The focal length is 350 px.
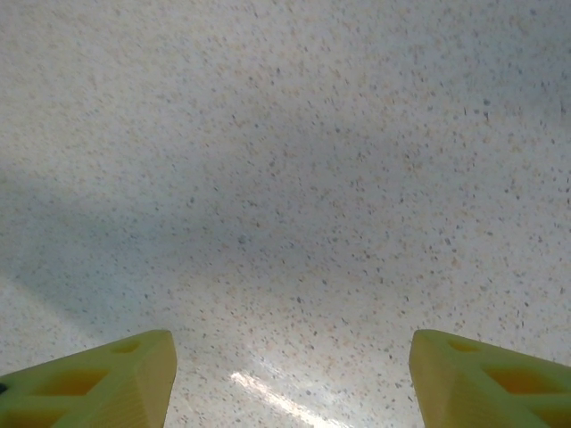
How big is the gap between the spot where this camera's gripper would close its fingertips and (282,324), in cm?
20.7

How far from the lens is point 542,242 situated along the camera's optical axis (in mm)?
236

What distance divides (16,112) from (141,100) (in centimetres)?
19.0

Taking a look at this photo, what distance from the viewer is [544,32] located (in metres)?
0.244

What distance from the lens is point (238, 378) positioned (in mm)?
301

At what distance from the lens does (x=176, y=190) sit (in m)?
0.336

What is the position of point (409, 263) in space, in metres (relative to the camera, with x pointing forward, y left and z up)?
(0.263, -0.093, -0.035)

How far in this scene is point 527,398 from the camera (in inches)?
2.36

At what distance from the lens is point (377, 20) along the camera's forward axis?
28.4 cm

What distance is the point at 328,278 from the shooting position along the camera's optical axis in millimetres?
282

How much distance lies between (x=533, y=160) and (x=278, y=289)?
8.37 inches

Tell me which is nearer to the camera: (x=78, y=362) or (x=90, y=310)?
(x=78, y=362)

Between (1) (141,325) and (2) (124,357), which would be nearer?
(2) (124,357)

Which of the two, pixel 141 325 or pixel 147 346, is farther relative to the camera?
pixel 141 325

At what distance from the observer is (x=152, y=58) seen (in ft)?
1.174

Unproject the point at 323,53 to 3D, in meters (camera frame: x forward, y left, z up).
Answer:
(0.297, -0.031, 0.140)

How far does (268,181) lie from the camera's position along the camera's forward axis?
1.002 feet

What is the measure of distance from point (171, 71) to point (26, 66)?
218 mm

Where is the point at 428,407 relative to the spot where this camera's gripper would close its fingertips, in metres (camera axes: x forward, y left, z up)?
(-0.009, -0.033, -0.012)

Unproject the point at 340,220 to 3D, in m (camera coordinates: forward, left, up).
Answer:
(0.282, -0.043, -0.003)

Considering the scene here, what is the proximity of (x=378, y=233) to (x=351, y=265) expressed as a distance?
0.109ft

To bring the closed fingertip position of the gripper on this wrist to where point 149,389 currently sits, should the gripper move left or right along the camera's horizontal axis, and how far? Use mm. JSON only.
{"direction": "left", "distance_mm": 33}

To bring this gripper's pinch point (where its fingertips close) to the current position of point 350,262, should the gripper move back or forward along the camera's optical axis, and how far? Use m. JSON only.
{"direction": "forward", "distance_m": 0.185}

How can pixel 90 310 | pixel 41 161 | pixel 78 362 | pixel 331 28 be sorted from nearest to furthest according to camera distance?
pixel 78 362, pixel 331 28, pixel 90 310, pixel 41 161

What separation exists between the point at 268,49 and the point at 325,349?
0.264m

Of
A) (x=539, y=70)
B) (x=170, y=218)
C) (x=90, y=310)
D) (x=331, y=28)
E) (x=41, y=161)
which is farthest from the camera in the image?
(x=41, y=161)

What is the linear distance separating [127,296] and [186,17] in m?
0.286
